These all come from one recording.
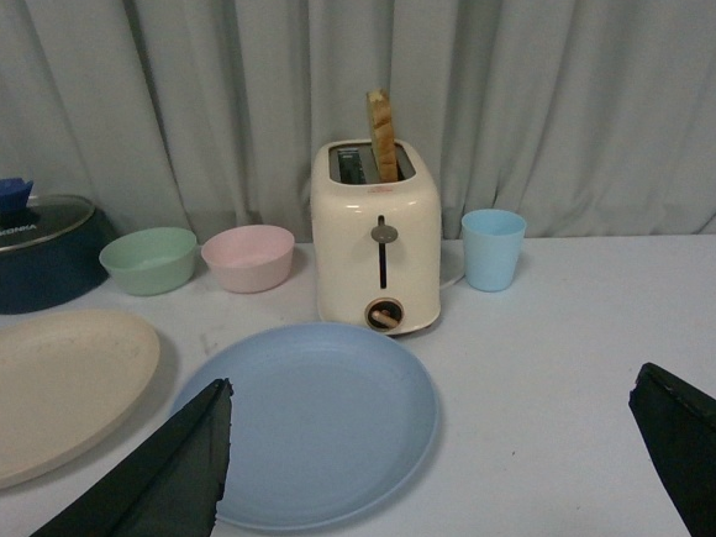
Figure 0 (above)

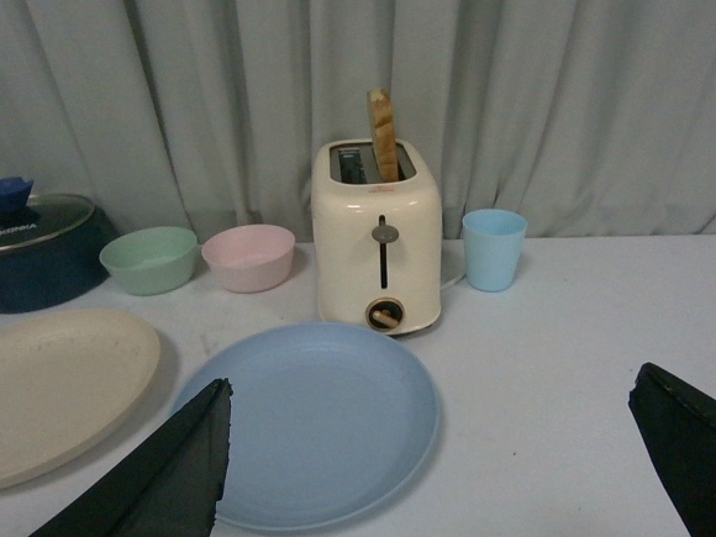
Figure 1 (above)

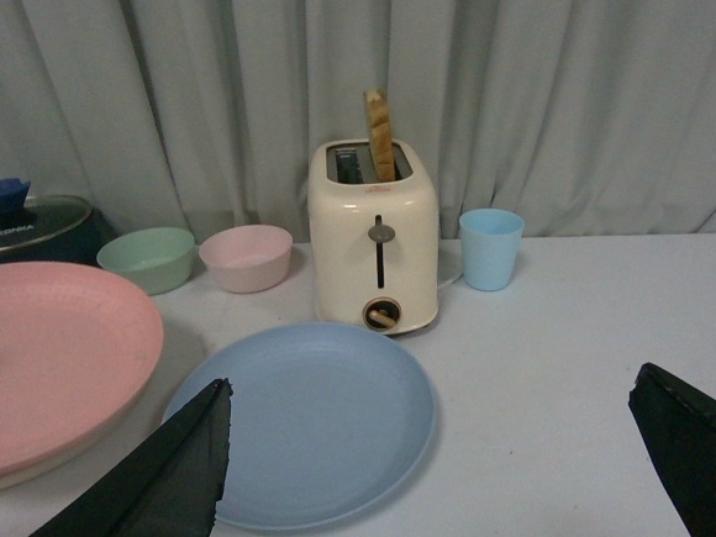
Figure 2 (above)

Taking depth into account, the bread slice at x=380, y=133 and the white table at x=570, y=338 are 12 in apart.
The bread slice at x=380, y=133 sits 20 in from the camera.
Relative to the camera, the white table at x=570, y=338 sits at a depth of 20 in.
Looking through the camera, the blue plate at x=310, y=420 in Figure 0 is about 17 in away.
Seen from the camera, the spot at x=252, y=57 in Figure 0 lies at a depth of 22 in.
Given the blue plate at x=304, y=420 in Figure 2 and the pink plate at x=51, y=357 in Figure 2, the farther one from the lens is the pink plate.
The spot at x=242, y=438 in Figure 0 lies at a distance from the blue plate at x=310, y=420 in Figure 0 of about 2 in.
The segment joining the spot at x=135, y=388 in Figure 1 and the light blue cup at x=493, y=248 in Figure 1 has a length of 16 in.
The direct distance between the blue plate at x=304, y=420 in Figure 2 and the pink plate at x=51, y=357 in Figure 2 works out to 11 in.
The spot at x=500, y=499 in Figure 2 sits 14 in from the camera.
